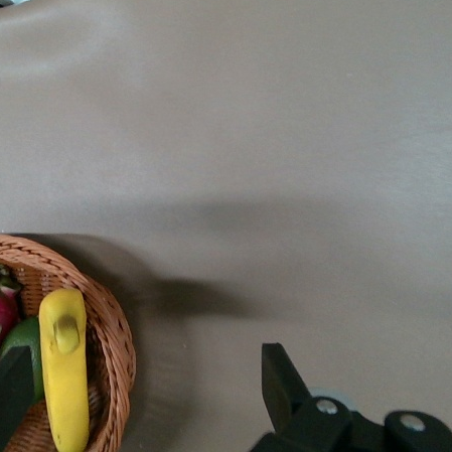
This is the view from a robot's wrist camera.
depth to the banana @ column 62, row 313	28.6 centimeters.
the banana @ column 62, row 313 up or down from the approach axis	Down.
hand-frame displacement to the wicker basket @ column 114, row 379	Left 3.6 centimeters, then down 9.4 centimeters, then forward 14.4 centimeters.
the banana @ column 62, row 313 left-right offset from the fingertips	Left 7.0 centimeters.
